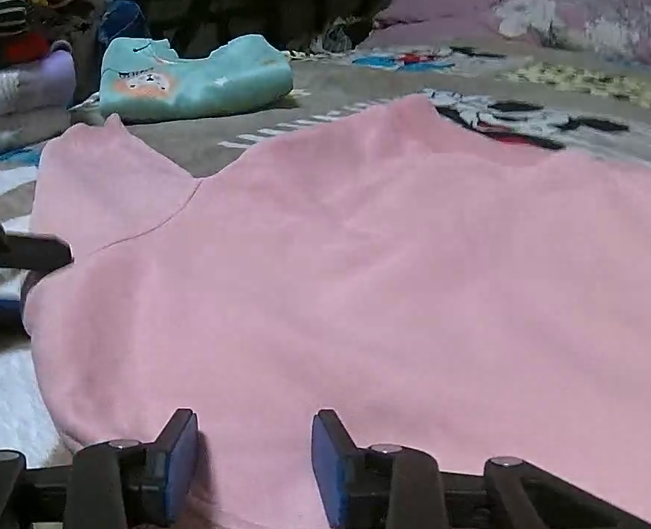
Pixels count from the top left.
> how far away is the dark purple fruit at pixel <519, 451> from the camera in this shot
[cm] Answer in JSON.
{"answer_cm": null}
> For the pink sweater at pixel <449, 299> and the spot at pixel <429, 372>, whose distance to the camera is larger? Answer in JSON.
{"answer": "pink sweater at pixel <449, 299>"}
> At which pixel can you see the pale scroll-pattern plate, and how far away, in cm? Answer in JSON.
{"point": null, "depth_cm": null}
